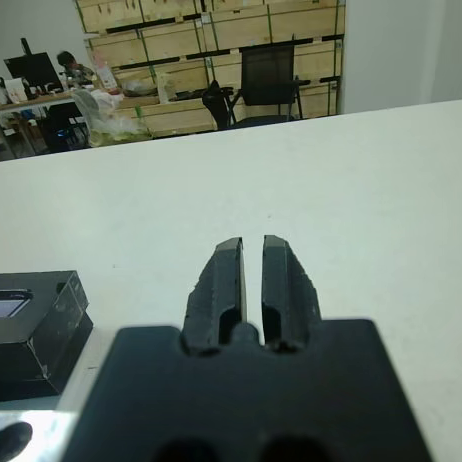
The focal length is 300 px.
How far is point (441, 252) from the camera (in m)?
0.207
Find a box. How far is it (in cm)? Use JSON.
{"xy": [6, 335], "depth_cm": 13.3}
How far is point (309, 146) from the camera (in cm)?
45.2
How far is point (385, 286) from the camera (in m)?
0.187
